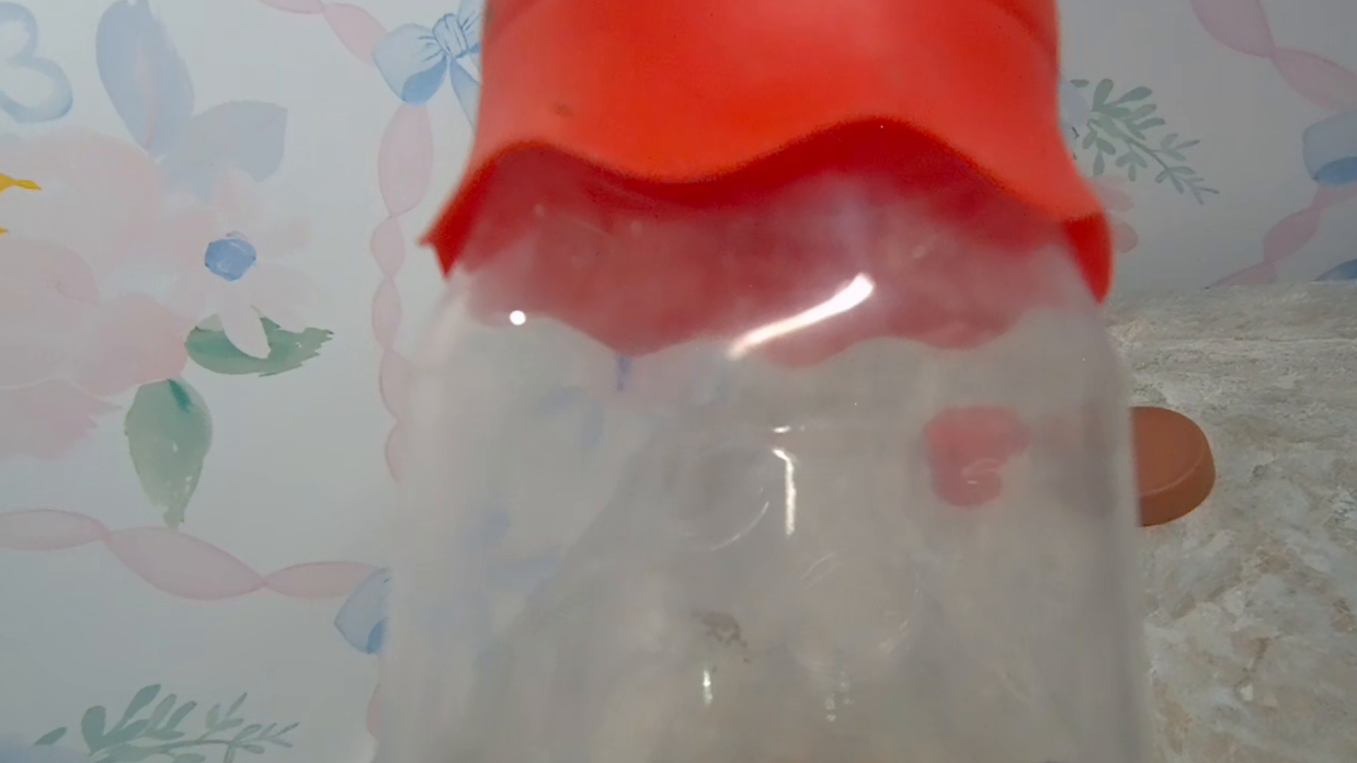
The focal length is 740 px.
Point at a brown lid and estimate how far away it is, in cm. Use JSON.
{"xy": [1172, 450], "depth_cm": 43.1}
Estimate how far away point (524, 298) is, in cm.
6.6
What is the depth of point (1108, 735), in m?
0.078
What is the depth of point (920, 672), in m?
0.062
